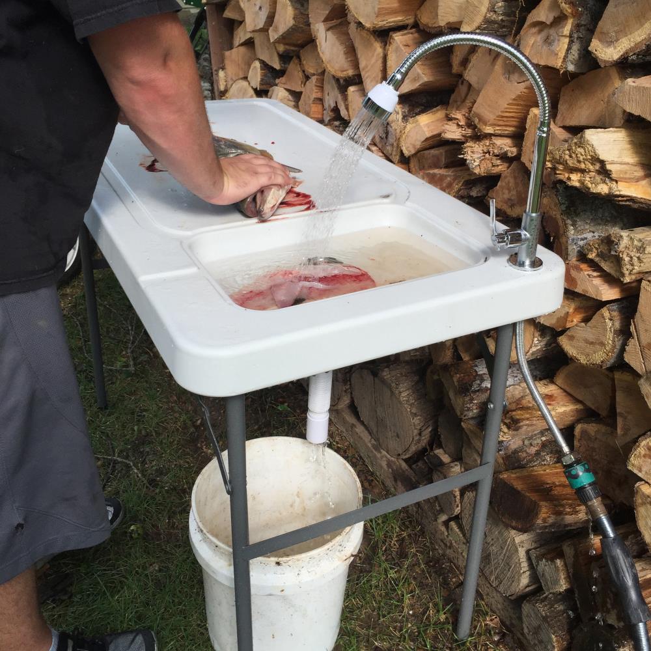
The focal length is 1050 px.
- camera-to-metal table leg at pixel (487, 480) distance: 222 centimetres
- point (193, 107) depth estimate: 185 centimetres
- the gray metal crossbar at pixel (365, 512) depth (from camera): 207 centimetres
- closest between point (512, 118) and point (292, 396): point (512, 118)
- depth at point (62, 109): 177 centimetres
